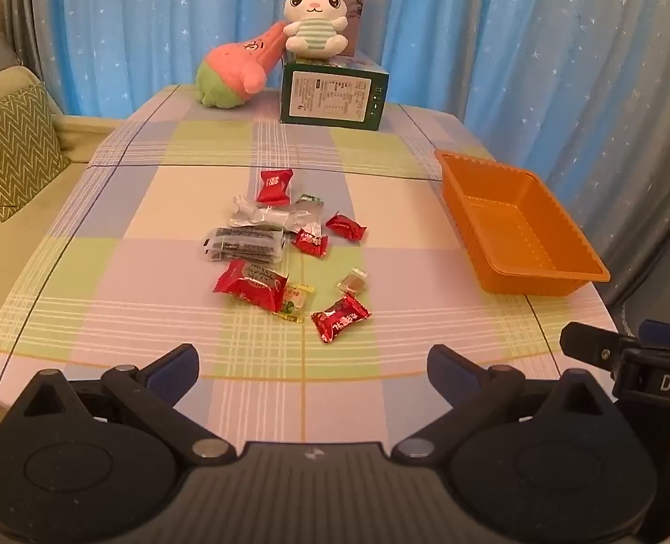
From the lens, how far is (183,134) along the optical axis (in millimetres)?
572

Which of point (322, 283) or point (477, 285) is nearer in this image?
point (322, 283)

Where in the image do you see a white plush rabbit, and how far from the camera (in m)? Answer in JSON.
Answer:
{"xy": [316, 16], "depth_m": 0.544}

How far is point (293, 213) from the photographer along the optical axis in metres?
0.420

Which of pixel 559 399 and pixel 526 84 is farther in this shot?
pixel 526 84

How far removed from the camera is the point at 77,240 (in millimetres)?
359

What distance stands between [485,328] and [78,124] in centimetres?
139.0

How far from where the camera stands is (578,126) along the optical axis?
34.26 inches

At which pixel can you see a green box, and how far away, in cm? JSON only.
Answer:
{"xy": [334, 99], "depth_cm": 63.3}

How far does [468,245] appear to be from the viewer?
455 millimetres

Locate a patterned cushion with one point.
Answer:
(5, 150)

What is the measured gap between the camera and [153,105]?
658 mm

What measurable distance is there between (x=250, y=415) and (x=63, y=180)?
1.196 m

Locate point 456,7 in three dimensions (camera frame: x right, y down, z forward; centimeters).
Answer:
(33.9, -70.2, 70.7)

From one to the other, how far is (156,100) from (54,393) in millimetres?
828

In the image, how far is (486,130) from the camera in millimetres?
991

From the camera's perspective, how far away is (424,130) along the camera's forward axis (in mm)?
756

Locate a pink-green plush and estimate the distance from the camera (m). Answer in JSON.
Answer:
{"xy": [234, 75], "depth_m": 0.610}

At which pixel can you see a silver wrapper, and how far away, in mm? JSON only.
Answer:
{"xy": [276, 216], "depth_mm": 415}

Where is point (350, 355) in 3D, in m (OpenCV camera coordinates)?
(0.015, 0.078, 0.328)

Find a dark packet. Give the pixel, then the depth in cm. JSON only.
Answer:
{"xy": [244, 243], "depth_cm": 37.4}

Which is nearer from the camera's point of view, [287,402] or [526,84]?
[287,402]

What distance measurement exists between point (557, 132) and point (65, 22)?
71.05 inches
